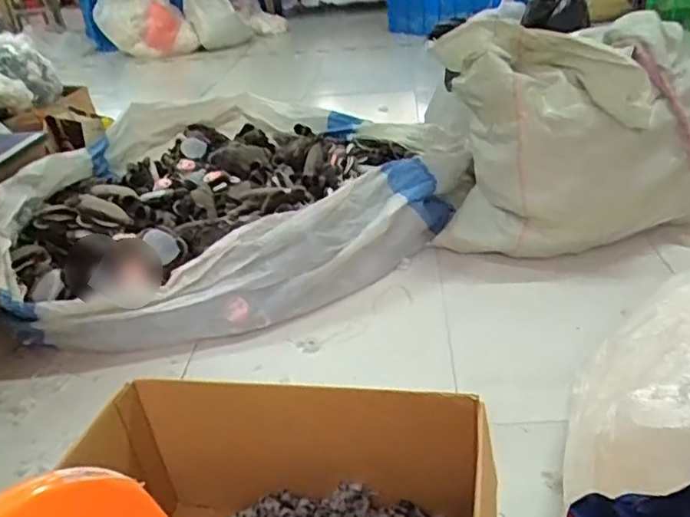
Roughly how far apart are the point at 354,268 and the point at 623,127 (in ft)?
2.35

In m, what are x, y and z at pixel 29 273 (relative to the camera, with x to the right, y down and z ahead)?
(-0.735, 0.035, 1.448)

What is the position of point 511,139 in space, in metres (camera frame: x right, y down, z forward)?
(0.383, -0.272, 1.356)

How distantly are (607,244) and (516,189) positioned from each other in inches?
14.63

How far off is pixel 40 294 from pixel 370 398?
34.87 inches

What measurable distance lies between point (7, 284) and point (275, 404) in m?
0.77

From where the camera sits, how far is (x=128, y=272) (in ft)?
4.51

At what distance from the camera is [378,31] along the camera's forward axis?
248.8 centimetres

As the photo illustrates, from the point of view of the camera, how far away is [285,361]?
4.381ft

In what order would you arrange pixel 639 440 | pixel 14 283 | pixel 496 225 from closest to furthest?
pixel 639 440 → pixel 14 283 → pixel 496 225

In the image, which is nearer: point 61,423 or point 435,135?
point 61,423

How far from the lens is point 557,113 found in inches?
51.14

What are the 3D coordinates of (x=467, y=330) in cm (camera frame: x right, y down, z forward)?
(27.9, 16.5, 134.7)

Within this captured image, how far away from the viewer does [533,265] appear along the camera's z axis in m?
1.56

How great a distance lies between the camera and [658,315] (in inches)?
37.30

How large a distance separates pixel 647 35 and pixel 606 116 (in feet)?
1.17

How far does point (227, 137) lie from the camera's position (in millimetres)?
2031

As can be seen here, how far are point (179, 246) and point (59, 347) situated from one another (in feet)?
1.14

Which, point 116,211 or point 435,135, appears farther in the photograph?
point 435,135

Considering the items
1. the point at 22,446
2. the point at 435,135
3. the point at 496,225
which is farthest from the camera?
the point at 435,135

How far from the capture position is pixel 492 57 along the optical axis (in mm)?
1279

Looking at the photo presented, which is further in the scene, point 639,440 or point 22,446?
point 22,446

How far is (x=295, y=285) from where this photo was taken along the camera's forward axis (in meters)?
1.45
